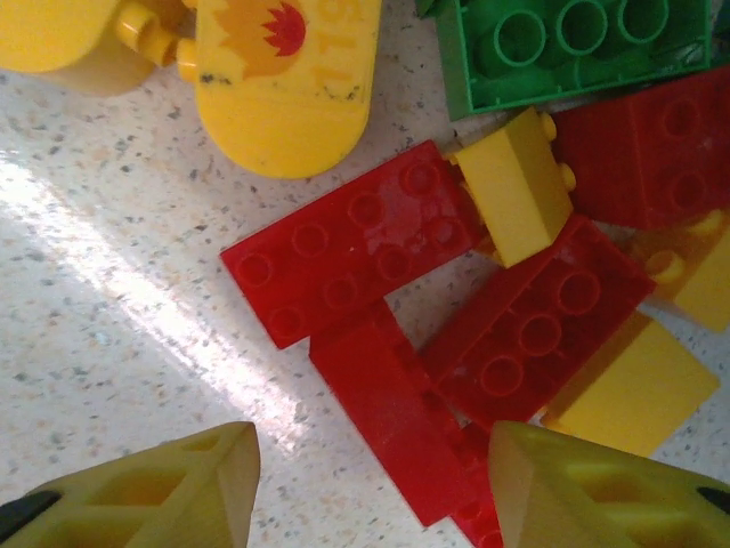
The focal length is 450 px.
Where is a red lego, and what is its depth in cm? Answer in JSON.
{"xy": [647, 153], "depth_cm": 10.1}
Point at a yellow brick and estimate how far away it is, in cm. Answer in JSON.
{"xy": [642, 385], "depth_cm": 12.3}
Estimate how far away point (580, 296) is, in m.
0.128
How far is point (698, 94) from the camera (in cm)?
9.9
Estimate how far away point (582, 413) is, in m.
0.124
